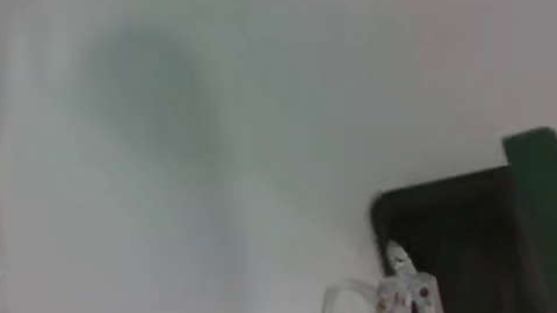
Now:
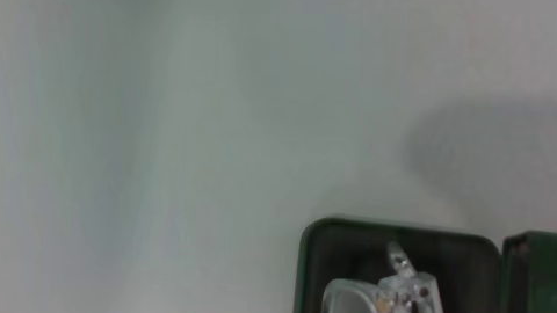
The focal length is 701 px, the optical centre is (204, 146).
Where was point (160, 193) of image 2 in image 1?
[263, 217]
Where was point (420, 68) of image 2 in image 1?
[423, 59]
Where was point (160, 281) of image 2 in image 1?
[285, 280]
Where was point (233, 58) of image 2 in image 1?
[282, 104]
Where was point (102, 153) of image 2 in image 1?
[213, 204]
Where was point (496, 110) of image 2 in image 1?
[493, 67]
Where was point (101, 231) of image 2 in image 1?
[231, 259]
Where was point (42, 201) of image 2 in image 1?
[183, 251]
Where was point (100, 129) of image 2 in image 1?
[206, 187]
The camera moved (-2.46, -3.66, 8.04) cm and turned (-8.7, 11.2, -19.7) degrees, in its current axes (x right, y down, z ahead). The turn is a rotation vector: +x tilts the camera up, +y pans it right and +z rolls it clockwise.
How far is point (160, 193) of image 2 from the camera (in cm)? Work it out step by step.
In image 1: (263, 217)
Lens distortion: small
Corrected for the turn = (263, 217) rotated by (8.7, -11.2, 19.7) degrees = (119, 104)
Disparity in y = 104 − 193 = -89 px
Pixels from centre = 104 − 146 = -42 px
Depth = (focal length × move down − pixels from centre × move ahead) / disparity = (701 × (-3.66) − (-42) × 8.04) / (-89) = (-2565.66 − (-337.68)) / (-89) = -2227.98 / (-89) = 25.0 cm
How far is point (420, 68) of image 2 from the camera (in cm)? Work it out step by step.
In image 1: (423, 59)
Lens distortion: small
Corrected for the turn = (423, 59) rotated by (8.7, -11.2, 19.7) degrees = (319, 12)
Disparity in x = 319 − 420 = -101 px
Pixels from centre = 319 − 204 = 115 px
Depth = (focal length × move right − pixels from centre × move ahead) / disparity = (701 × (-2.46) − 115 × 8.04) / (-101) = (-1724.46 − 924.6) / (-101) = -2649.06 / (-101) = 26.2 cm
